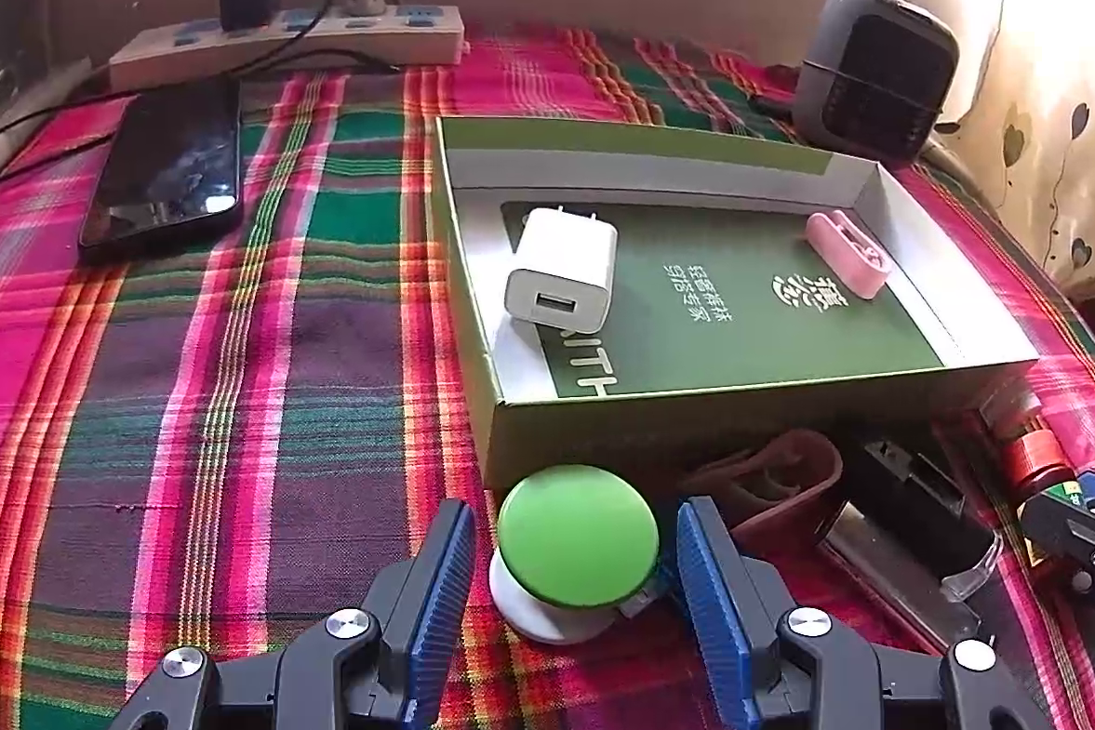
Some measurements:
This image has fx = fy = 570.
The position of the shallow green box at pixel (760, 404), relative to the round green-topped white gadget at pixel (579, 539) in the camera's left/right, up/down and forward/back directions, is 4.8 cm right, 2.5 cm up and 3.3 cm forward.
Carrying the dark red clip at pixel (769, 479) to the round green-topped white gadget means a horizontal move to the left in the frame.
For the round green-topped white gadget to get to the pink clip at pixel (848, 256), it must be dragged across the image to the right.
Moving the pink clip at pixel (848, 256) over to the phone requires a horizontal shift in the frame to the left.
In image terms, the vertical direction the shallow green box at pixel (760, 404) must move to reach the phone is up.
